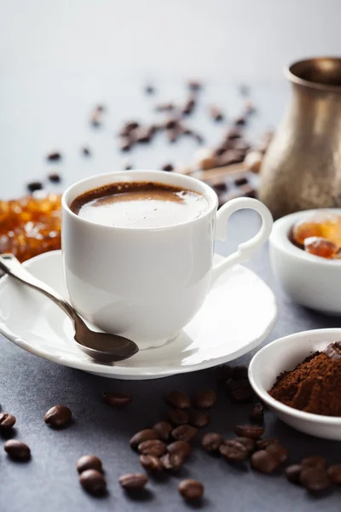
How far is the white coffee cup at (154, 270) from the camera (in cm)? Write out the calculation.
Endpoints: (61, 230), (271, 230)
True span ≈ 8.9 cm
Span in the image = 271 − 61 = 210 px
Focal length ≈ 1360 px
Depth = focal length × true span / span in the image = 1360 × 8.9 / 210 = 57.6 cm
